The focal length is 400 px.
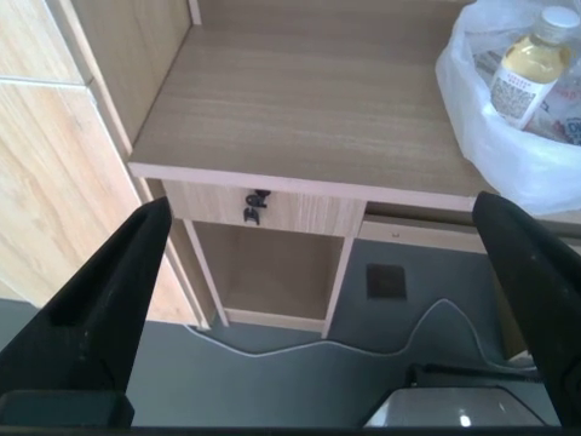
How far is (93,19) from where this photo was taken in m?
0.39

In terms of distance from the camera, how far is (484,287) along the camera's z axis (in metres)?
1.14

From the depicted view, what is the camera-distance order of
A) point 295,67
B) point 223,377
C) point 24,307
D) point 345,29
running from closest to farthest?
point 295,67
point 345,29
point 223,377
point 24,307

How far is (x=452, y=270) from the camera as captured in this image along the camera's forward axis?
116.9 centimetres

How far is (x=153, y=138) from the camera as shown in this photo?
51.0 cm

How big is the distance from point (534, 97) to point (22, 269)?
0.92 meters

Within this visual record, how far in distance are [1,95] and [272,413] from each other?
2.725 ft

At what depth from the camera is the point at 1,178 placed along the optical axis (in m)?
0.55

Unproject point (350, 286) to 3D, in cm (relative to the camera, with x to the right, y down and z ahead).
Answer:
(16.5, 19.5, 113.7)

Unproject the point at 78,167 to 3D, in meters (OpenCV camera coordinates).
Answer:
(-0.275, -0.064, 0.515)

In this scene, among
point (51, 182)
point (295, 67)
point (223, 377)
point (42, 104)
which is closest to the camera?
point (42, 104)

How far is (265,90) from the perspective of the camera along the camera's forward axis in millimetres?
570

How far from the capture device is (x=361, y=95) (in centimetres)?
57.2

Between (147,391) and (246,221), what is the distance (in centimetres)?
65.3

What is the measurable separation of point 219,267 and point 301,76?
449 mm

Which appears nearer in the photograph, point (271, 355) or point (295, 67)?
point (295, 67)

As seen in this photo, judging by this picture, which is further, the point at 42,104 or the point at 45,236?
the point at 45,236

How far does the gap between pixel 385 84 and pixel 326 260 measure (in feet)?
1.80

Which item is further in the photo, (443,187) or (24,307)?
(24,307)

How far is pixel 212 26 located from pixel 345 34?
216 millimetres

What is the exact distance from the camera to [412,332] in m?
1.06

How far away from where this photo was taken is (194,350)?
1.02m

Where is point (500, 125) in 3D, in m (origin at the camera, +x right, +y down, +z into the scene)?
(0.203, -0.090, 0.398)
